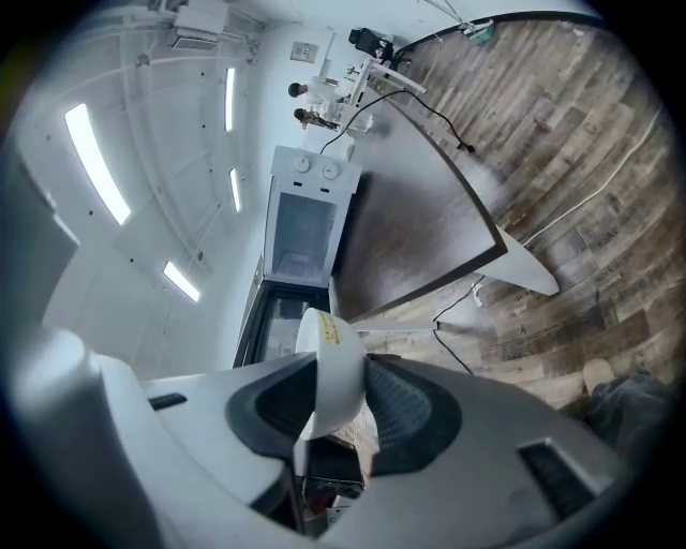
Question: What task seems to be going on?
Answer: The gripper seems to be holding and moving a white object with yellow markings.

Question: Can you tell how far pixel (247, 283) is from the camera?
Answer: 3844 millimeters.

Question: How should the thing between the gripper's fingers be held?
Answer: Gently, without squeezing too hard.

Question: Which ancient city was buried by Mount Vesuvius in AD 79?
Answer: Pompeii

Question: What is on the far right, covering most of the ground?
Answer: It is a floor with a wood-plank look.

